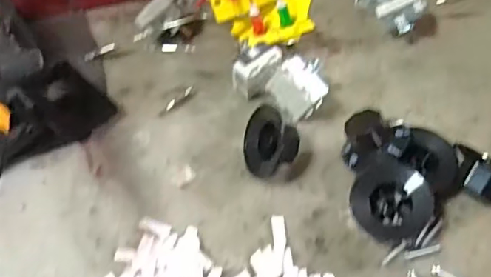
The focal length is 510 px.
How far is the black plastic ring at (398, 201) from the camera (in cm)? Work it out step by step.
Opposite edges: (348, 202), (437, 202)
Physical size: about 5.5 cm
Apparent size = 437 - 348 = 89 px
Depth = focal length * physical size / apparent size = 510 * 5.5 / 89 = 31.5 cm
